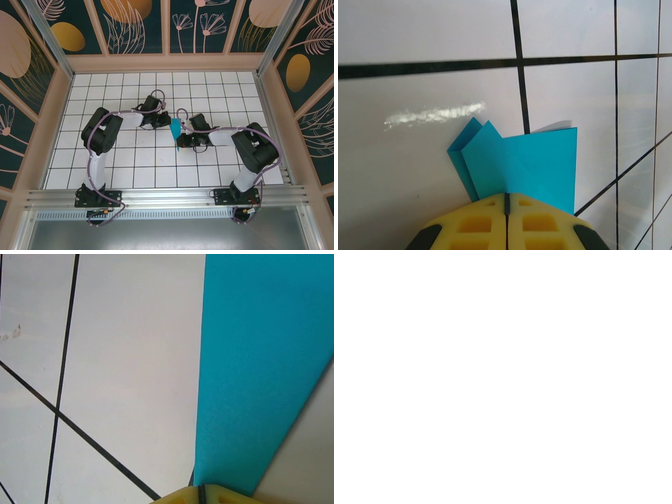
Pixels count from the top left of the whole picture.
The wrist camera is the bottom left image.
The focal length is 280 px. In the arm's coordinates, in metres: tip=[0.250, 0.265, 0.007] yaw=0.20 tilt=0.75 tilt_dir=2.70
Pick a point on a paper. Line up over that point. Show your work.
Paper: at (275, 342)
Going straight down, the gripper lands at: (209, 498)
Gap right in the picture ≈ 0.027 m
Gap up in the picture ≈ 0.051 m
Picture right, in the arm's axes = (cos(yaw), sin(yaw)) = (cos(0.20), sin(0.20)) = (0.980, 0.199)
Picture up, in the arm's axes = (-sin(yaw), cos(yaw)) = (-0.199, 0.980)
Move = gap right * picture right + gap up * picture up = 0.027 * (0.980, 0.199) + 0.051 * (-0.199, 0.980) = (0.016, 0.055) m
Goal = tip + move = (0.250, 0.265) + (0.016, 0.055) = (0.266, 0.320) m
Distance to move = sqrt(0.016^2 + 0.055^2) = 0.057 m
Already lined up (within 0.02 m)? 0.057 >= 0.02, so no
